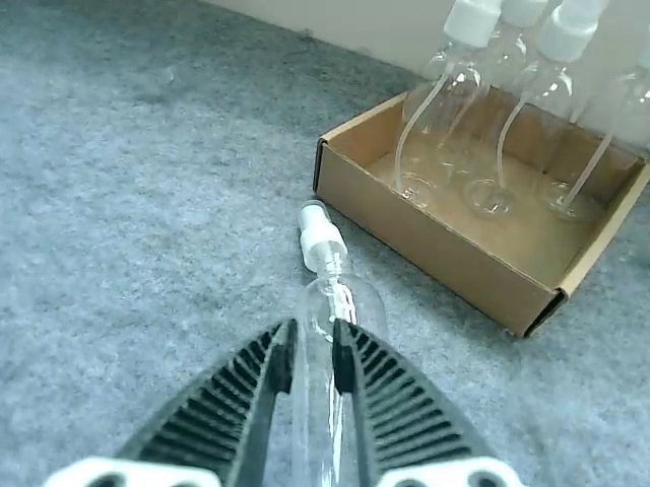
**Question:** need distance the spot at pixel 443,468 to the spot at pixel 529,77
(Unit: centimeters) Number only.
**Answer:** 24.3

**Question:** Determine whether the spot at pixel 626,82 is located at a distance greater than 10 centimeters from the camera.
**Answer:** Yes

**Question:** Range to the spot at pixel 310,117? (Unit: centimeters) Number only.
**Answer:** 35.5

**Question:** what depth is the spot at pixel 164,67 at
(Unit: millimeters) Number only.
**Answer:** 379

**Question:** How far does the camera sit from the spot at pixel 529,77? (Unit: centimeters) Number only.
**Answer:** 25.9

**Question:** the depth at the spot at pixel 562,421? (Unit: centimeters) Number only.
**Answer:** 20.6

